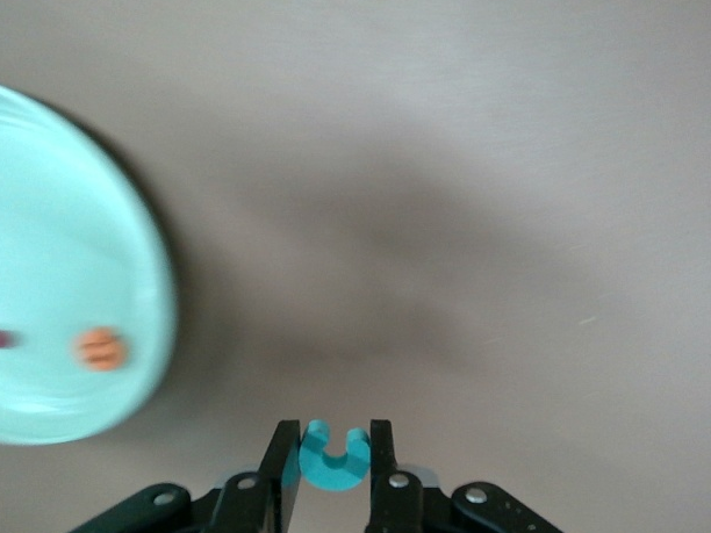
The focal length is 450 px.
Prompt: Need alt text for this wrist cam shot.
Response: Robot gripper holding a blue C-shaped piece over a grey surface, with a turquoise plate at the left.

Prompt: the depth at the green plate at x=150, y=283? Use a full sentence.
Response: The photo places the green plate at x=150, y=283 at a depth of 23.3 cm.

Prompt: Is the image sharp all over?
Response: No, the background looks soft and blurry, while the parts at the bottom edge are crisper.

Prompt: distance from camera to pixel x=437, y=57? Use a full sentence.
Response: The range from the camera to pixel x=437, y=57 is 20.3 cm.

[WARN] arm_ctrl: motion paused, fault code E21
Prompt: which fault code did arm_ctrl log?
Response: E21

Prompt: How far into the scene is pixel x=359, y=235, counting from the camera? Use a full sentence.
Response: Relative to the camera, pixel x=359, y=235 sits at a depth of 23.0 cm.

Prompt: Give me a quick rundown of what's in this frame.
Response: A black gripper at the bottom edge holds a small blue C-shaped piece between its fingers. A turquoise plate with a small orange item on it is partly in view at the left. The rest is a plain greyish surface with a soft shadow across it.

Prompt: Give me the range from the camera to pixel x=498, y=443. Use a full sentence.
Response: The z-distance from the camera to pixel x=498, y=443 is 25.5 cm.

